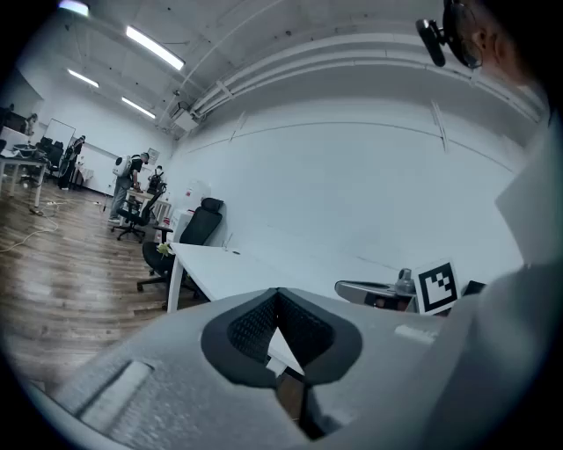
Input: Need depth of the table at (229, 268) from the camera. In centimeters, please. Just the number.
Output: 70.9
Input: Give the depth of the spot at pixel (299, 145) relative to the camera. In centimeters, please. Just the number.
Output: 115.9
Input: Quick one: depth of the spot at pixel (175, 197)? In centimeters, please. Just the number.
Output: 255.7
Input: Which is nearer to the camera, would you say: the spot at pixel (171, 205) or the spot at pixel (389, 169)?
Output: spot at pixel (389, 169)
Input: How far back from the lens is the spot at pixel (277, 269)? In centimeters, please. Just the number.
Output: 100.2
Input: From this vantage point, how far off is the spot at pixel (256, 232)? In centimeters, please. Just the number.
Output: 117.6
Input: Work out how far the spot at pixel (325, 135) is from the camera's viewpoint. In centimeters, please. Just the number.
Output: 104.5
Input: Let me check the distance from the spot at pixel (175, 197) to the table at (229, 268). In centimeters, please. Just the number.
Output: 293.2
